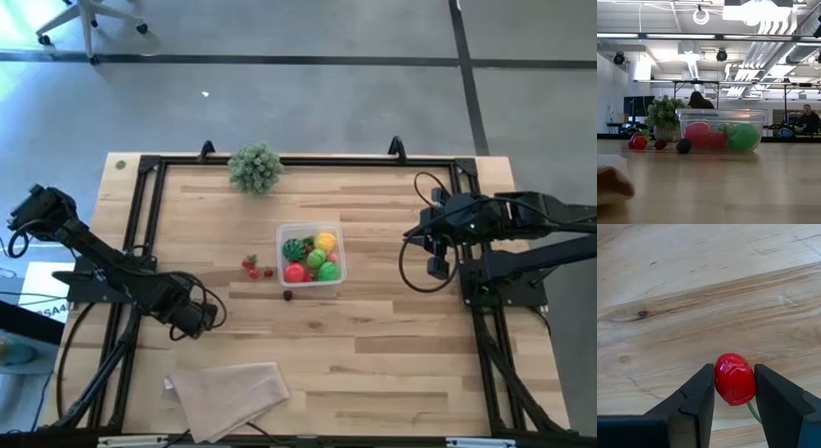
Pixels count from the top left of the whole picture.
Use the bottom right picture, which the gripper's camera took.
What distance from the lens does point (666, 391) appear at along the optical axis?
123 mm

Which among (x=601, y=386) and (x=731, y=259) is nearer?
(x=731, y=259)

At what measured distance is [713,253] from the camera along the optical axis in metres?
0.097

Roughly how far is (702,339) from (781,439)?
6.1 centimetres

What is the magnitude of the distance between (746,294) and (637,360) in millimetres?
70

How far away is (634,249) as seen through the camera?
9.9 centimetres

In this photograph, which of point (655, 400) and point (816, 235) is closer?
point (816, 235)

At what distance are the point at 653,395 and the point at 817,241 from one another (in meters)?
0.119

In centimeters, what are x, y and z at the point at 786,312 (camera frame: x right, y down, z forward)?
(3.9, -1.2, 10.3)

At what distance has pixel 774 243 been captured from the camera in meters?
0.094

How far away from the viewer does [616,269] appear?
4.05 inches

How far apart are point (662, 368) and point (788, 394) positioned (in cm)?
7.2

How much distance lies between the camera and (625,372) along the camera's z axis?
0.121 m

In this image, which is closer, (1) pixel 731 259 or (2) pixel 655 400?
(1) pixel 731 259

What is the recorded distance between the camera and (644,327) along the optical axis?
111 mm

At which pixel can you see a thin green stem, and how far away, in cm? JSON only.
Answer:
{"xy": [752, 412], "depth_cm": 12.3}

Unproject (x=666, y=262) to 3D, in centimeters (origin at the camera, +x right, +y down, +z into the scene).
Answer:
(-2.0, -3.5, 10.0)

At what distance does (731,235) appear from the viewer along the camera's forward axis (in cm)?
9.4
